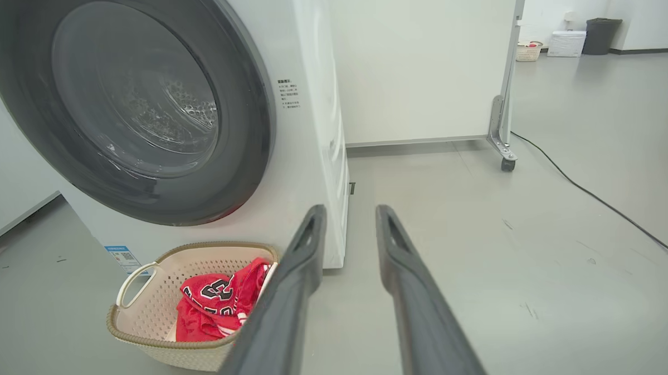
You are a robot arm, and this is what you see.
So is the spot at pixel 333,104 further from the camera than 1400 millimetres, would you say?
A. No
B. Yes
A
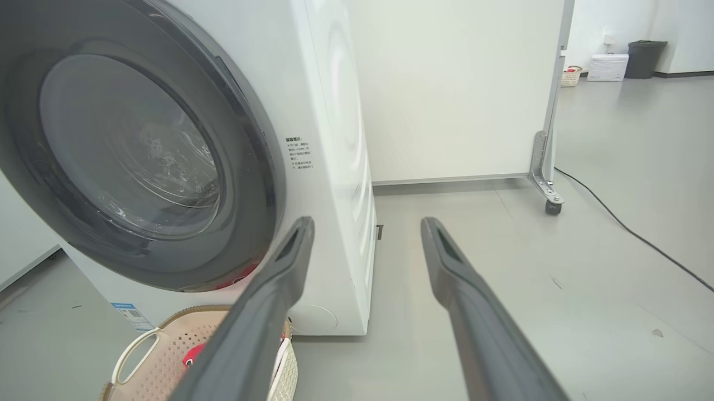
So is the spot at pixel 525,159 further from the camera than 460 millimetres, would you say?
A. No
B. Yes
B
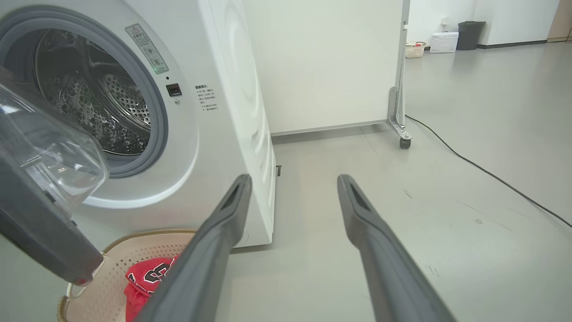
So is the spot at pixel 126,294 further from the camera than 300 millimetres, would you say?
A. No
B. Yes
B
